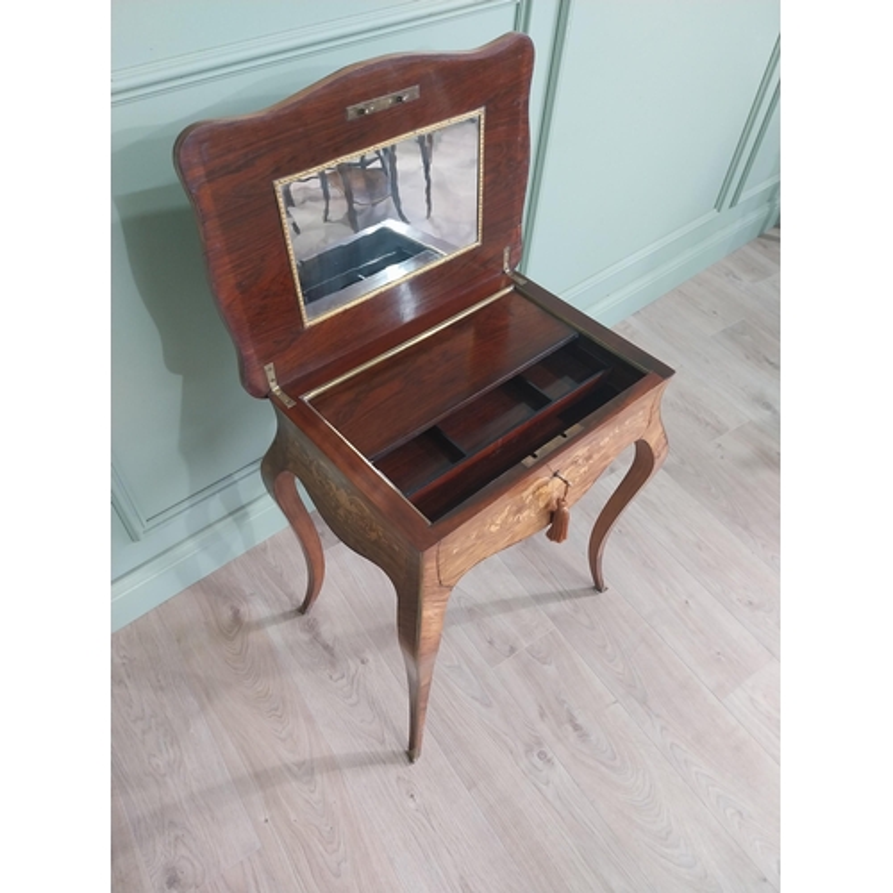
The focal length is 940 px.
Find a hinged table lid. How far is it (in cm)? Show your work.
Pixel: (361, 206)
Endpoints: (222, 313), (529, 77)
Size in the image = sqrt((529 - 222)^2 + (313 - 77)^2) = 387 px
Actual size: about 61.5 cm
Depth = focal length * actual size / size in the image = 940 * 61.5 / 387 = 149.4 cm
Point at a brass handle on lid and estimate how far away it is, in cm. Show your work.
Pixel: (381, 102)
Endpoints: (347, 115), (418, 91)
Size in the image = sqrt((418 - 347)^2 + (115 - 91)^2) = 75 px
Actual size: about 11.1 cm
Depth = focal length * actual size / size in the image = 940 * 11.1 / 75 = 139.1 cm
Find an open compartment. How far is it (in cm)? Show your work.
Pixel: (504, 427)
Endpoints: (397, 488), (618, 359)
Size in the image = sqrt((618 - 397)^2 + (488 - 359)^2) = 256 px
Actual size: about 43.8 cm
Depth = focal length * actual size / size in the image = 940 * 43.8 / 256 = 160.8 cm
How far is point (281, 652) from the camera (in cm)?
204.1
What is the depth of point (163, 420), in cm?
179.3
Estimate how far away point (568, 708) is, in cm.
198.0
